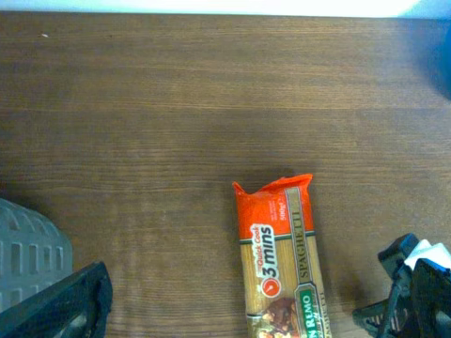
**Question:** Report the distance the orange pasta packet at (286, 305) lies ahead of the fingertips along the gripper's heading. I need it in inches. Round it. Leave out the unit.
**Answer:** 6

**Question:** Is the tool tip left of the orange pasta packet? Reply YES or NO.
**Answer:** YES.

